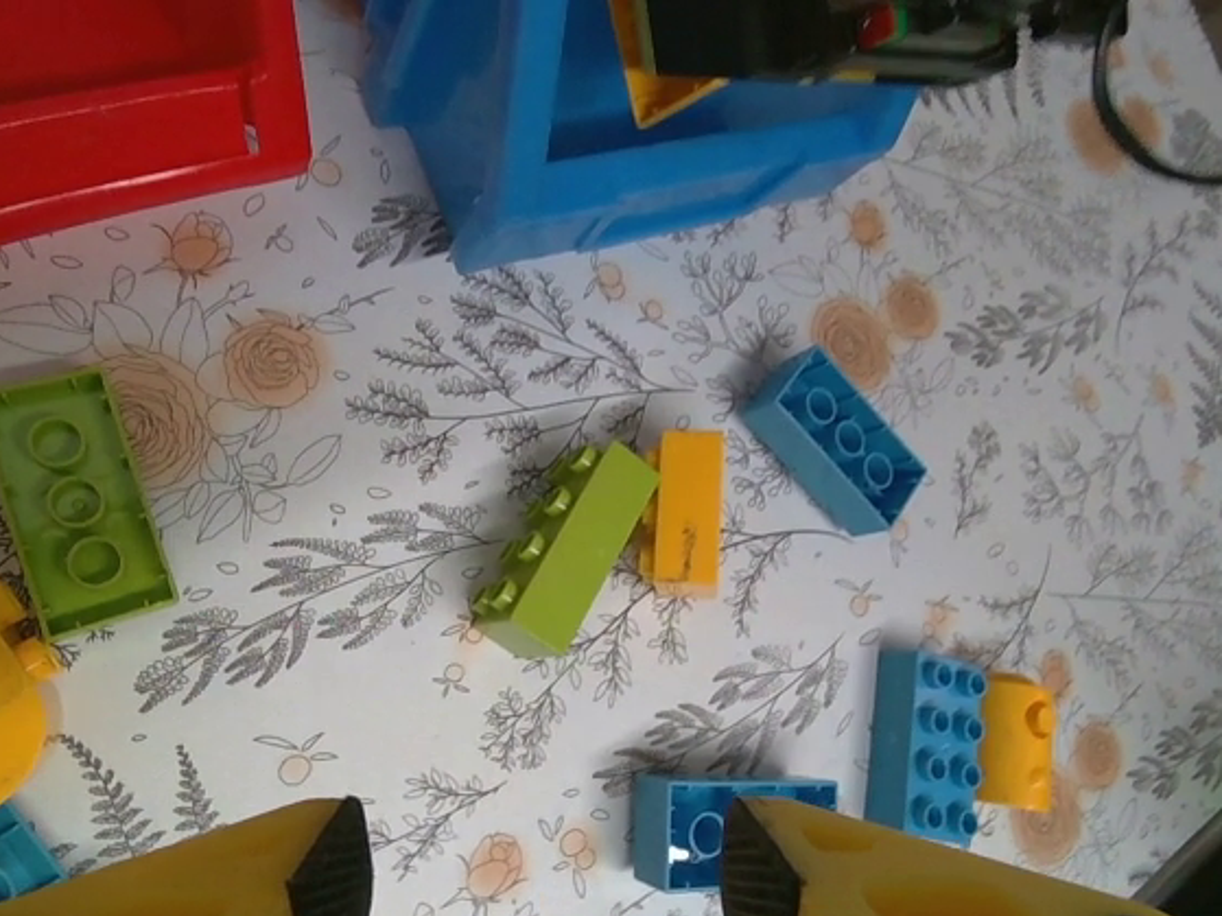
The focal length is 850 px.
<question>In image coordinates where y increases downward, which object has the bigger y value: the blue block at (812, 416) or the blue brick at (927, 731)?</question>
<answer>the blue brick</answer>
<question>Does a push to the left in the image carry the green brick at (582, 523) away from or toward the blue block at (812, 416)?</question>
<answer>away from</answer>
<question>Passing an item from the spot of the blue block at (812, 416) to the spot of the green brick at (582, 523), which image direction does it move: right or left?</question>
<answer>left</answer>
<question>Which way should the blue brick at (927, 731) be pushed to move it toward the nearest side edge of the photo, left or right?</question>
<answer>right</answer>
